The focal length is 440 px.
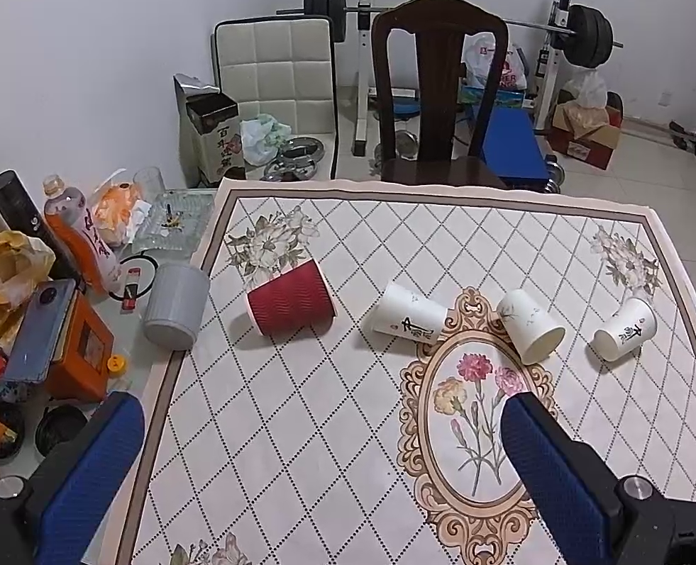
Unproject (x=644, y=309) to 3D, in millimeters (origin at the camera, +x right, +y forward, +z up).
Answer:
(444, 541, -44)

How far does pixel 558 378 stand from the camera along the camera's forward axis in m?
0.56

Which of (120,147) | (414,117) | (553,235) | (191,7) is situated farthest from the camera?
(414,117)

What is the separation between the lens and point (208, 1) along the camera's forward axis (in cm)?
117.5

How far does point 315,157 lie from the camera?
1.37 m

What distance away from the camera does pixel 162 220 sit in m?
0.74

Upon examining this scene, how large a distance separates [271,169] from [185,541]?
113.3cm

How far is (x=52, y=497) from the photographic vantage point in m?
0.07

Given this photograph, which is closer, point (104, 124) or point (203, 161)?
point (104, 124)

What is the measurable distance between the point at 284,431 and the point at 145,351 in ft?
0.81

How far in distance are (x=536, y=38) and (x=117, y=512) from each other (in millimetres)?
2677

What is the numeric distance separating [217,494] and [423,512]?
0.24 metres

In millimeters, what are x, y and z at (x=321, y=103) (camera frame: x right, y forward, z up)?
(-85, 1410, 614)

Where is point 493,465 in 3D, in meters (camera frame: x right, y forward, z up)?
(0.182, 0.486, -0.226)

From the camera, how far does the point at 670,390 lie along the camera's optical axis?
1.730 ft

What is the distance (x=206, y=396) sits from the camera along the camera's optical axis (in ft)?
1.80

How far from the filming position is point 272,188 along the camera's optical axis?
2.662 ft

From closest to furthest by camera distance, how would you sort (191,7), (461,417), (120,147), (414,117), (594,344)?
(461,417) → (594,344) → (120,147) → (191,7) → (414,117)

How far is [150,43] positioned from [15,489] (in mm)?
1129

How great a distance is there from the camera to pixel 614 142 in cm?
194.1

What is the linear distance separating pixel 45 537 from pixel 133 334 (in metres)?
0.61

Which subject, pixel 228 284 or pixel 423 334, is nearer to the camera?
pixel 423 334

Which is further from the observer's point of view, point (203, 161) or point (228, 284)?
point (203, 161)
